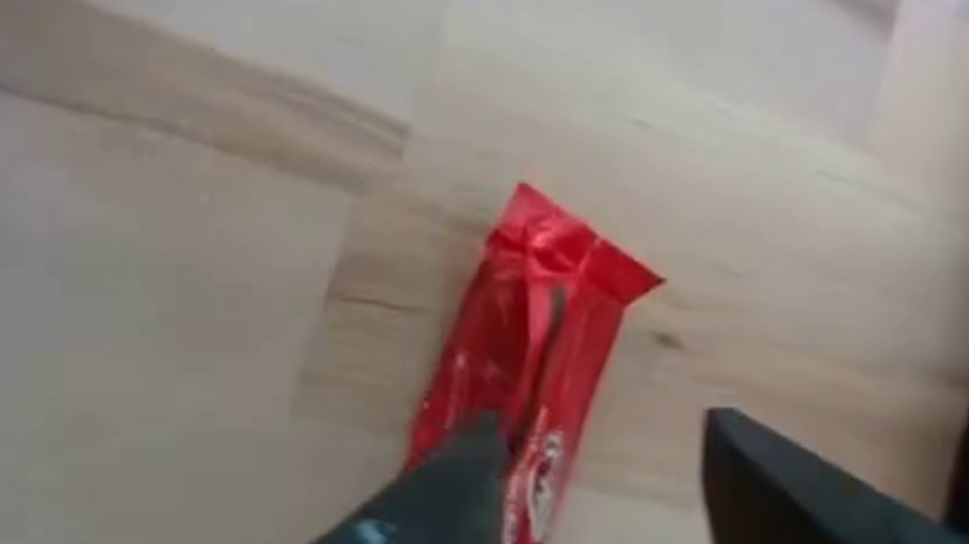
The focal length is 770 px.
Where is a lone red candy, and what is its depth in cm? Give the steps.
Position in the image: (517, 382)
Opposite edges: (435, 371), (580, 434)
Size in the image = sqrt((580 - 435)^2 + (434 - 371)^2) = 158 px
Physical size ≈ 3.0 cm
Distance = focal length * physical size / size in the image = 770 * 3.0 / 158 = 14.6 cm
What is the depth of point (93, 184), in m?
0.13
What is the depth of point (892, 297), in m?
0.18
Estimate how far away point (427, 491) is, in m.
0.08
